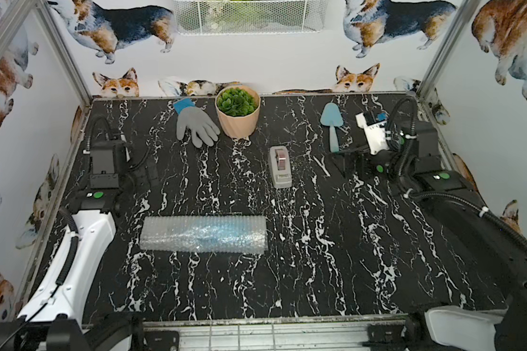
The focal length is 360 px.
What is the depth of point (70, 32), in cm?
107.4
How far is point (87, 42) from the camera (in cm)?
110.5
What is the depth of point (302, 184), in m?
1.02
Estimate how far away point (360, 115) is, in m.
0.75
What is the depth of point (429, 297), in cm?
82.3
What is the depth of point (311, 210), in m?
0.97
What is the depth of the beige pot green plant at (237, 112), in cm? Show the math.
Physical size ≈ 12.4 cm
Opposite edges: (216, 112), (258, 112)
Size in the image = 258 - 216 = 42 px
Distance = focal length × physical size / size in the image = 360 × 12.4 / 42 = 106.3 cm
